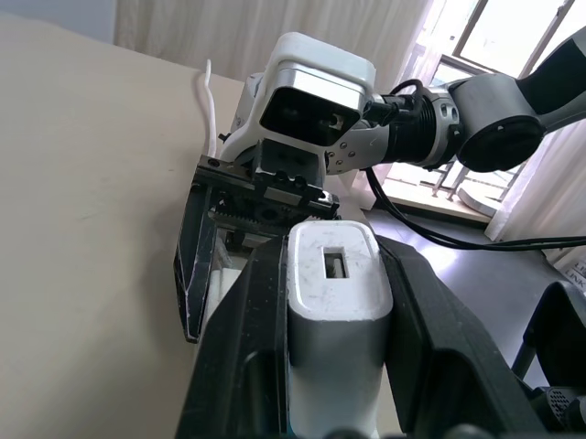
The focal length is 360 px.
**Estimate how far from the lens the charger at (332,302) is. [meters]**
0.075 m.

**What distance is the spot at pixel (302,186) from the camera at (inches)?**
7.3 in.

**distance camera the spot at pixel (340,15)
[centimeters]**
124.8 cm.

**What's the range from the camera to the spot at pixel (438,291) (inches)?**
2.8 in.

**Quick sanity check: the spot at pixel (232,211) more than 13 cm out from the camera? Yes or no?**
Yes.

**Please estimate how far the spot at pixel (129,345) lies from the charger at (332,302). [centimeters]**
12.9 cm.

